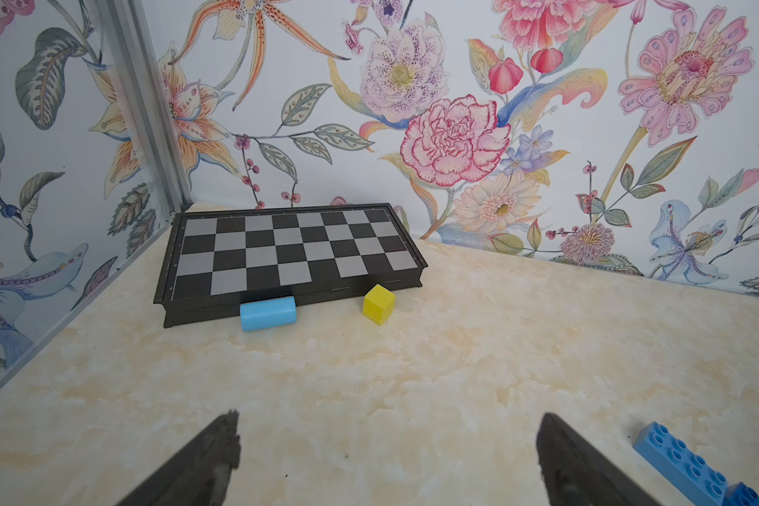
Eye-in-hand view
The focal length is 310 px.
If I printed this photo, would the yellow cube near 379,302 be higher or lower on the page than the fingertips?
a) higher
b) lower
a) higher
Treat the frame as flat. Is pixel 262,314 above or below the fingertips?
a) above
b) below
a) above
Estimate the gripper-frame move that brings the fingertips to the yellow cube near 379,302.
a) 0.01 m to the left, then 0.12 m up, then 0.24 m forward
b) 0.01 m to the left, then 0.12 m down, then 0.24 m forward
b) 0.01 m to the left, then 0.12 m down, then 0.24 m forward
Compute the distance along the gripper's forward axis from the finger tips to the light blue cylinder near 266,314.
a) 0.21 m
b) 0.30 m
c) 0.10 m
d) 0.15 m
a) 0.21 m
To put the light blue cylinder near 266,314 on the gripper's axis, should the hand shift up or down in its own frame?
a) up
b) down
b) down
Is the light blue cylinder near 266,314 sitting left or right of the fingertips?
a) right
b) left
b) left
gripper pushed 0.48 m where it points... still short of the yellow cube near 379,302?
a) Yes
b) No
b) No
